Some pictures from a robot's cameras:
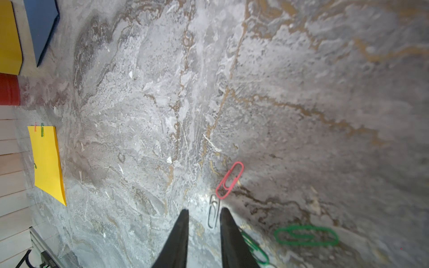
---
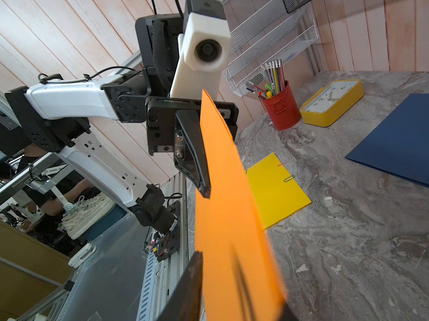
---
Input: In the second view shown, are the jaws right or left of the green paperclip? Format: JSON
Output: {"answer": "left"}
